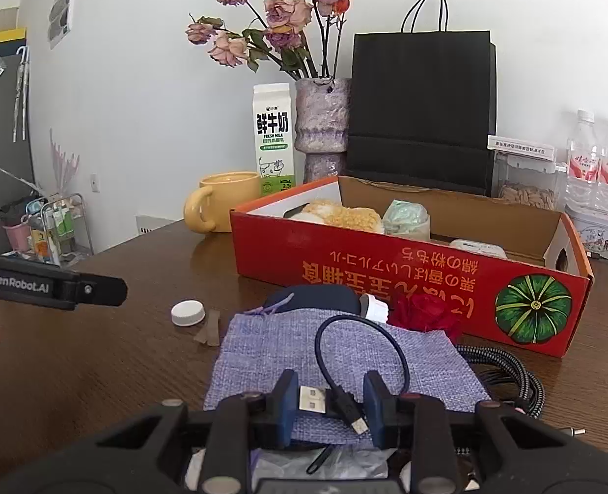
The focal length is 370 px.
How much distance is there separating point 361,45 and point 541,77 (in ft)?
1.088

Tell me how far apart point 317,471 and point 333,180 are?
17.04 inches

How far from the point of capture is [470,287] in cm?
25.0

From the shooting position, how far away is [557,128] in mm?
518

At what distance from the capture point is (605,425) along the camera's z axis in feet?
0.503

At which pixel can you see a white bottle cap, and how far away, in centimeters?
(187, 313), 29.8 centimeters

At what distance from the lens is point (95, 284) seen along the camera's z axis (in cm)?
19.8

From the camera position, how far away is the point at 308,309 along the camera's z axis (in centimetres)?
22.5

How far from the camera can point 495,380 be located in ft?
0.642

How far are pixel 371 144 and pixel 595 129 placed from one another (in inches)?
16.25

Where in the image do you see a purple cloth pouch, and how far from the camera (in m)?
(344,356), 0.180 m

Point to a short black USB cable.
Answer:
(335, 393)

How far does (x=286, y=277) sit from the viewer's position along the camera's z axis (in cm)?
35.0

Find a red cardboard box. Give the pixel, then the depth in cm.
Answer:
(408,277), 27.6 cm

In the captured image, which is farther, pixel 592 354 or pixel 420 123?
pixel 420 123

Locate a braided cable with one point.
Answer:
[507,371]

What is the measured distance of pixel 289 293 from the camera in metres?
0.265

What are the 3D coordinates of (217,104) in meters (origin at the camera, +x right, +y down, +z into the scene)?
(-0.242, -0.400, 0.949)

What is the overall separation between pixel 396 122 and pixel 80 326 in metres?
0.554

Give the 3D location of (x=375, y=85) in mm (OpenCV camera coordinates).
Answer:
(120, -289, 593)

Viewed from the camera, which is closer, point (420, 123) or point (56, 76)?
point (420, 123)

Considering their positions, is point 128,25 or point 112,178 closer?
point 128,25
